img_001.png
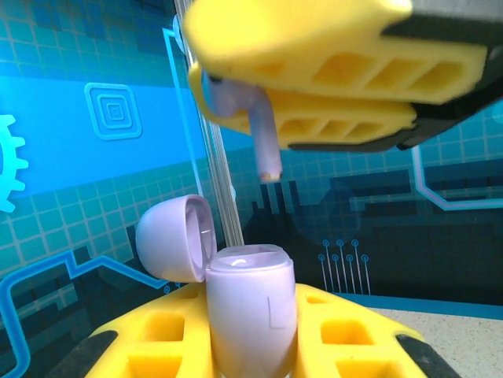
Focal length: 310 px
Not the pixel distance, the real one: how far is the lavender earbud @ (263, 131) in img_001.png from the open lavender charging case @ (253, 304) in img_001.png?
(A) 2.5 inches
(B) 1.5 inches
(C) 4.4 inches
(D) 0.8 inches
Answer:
(B)
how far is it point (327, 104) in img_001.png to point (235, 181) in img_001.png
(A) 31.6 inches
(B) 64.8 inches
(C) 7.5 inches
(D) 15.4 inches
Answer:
(A)
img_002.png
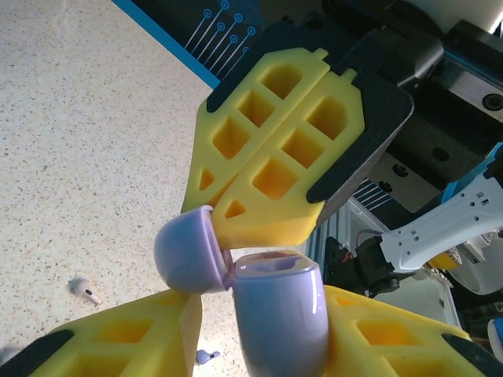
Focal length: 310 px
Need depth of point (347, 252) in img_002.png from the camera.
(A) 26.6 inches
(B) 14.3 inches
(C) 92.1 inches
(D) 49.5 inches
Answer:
(A)
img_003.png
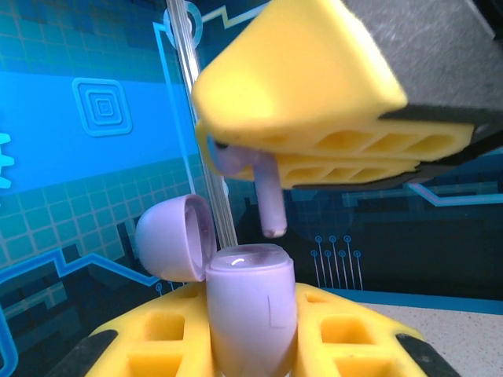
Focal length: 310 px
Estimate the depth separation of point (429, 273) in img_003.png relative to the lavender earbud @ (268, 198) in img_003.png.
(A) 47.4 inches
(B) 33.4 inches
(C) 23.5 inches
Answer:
(C)
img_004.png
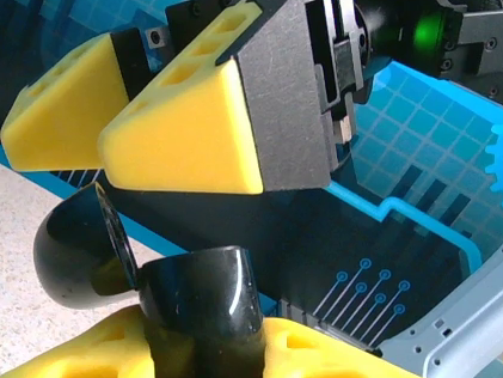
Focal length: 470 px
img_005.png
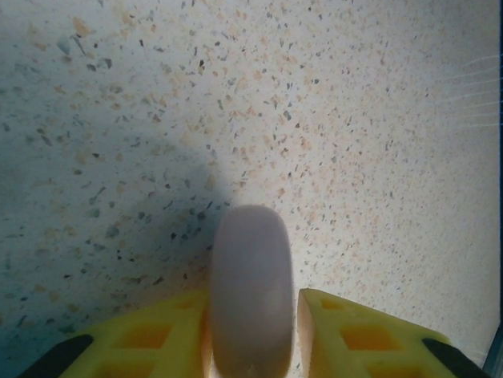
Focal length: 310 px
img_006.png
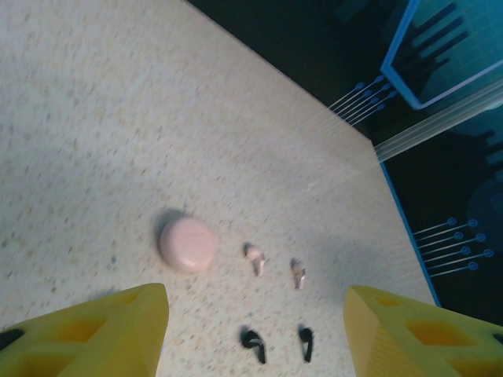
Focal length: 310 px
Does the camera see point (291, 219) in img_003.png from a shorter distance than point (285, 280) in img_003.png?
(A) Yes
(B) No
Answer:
(B)
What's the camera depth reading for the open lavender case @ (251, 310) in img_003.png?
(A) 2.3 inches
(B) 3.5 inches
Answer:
(A)
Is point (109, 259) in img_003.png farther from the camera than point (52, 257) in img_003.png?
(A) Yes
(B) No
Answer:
(A)
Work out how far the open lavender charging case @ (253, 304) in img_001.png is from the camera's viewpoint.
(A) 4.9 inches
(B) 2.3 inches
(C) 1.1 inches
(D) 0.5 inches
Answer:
(B)
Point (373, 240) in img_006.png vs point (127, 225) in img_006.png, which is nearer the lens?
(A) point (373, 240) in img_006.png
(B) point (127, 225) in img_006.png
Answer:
(B)
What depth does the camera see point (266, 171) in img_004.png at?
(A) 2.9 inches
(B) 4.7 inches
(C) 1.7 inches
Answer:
(B)
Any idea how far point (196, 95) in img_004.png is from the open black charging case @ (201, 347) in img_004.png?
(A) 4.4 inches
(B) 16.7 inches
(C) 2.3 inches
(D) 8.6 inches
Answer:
(C)
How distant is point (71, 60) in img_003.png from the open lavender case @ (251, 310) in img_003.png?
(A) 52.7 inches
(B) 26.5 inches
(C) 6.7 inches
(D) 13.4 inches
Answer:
(B)
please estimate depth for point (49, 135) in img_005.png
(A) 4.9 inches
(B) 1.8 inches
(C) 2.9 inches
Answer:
(C)
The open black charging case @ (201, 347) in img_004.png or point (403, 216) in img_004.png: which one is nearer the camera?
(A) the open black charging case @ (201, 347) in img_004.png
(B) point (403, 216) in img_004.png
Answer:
(A)
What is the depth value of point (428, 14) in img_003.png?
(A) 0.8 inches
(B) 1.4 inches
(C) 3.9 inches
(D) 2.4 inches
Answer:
(D)
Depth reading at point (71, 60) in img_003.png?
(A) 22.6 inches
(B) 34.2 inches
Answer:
(A)
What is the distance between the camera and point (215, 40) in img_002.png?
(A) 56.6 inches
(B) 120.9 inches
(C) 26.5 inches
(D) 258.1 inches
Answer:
(C)
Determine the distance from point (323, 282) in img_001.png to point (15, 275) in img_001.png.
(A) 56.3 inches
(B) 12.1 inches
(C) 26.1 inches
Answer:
(C)
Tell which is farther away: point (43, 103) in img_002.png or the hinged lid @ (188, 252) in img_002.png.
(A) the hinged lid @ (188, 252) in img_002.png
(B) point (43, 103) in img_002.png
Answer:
(B)
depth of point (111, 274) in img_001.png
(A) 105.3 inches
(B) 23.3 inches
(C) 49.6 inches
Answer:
(B)
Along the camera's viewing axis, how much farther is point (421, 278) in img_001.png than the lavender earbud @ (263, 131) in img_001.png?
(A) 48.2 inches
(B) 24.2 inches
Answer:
(B)
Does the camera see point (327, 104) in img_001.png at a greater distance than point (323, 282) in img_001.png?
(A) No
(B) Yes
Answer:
(A)
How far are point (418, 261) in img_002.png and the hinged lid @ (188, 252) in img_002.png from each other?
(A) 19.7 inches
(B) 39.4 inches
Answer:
(A)
